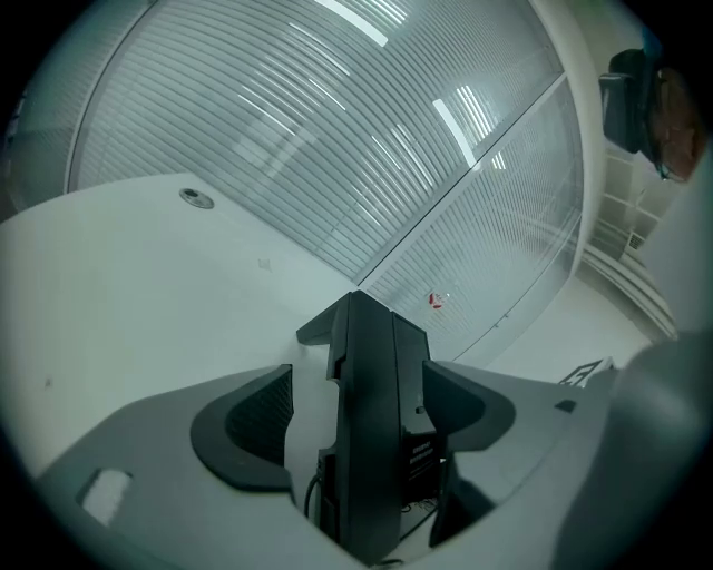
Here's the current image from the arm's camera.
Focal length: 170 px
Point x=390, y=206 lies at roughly 446 mm from the camera.
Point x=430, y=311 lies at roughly 512 mm from the camera.
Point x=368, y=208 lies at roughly 435 mm from the camera.
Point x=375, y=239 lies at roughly 493 mm from the camera.
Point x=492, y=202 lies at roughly 505 mm from the camera.
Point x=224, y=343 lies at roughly 124 mm from the camera.
